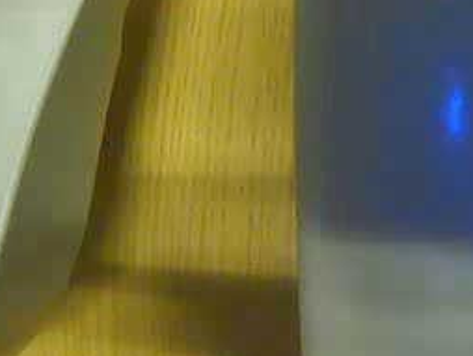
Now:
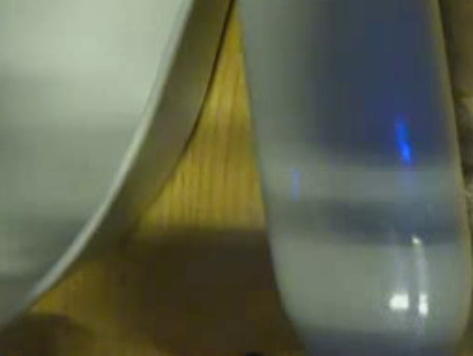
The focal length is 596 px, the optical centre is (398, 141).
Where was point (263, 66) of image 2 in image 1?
moved
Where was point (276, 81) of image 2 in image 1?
moved
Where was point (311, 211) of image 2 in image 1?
moved
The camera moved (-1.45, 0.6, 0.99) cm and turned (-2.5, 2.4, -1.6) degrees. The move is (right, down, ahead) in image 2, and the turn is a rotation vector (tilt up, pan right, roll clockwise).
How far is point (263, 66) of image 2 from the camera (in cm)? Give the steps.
In image 1: it moved, so can't triangulate
Estimated depth: about 11.1 cm
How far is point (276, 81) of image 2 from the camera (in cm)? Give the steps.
In image 1: it moved, so can't triangulate
Estimated depth: about 11.0 cm
